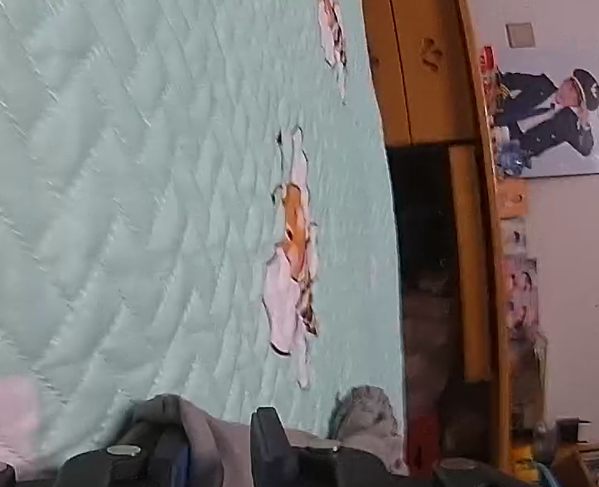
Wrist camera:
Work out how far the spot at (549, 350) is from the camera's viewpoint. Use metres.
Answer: The spot at (549, 350) sits about 1.910 m away.
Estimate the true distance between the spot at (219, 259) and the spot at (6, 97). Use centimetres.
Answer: It comes to 10.6 cm.
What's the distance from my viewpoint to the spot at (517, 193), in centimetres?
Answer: Somewhere near 187.1 cm.
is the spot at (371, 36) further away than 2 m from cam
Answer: no
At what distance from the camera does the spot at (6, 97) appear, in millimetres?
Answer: 95 mm from the camera.
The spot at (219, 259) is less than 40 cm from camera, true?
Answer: yes
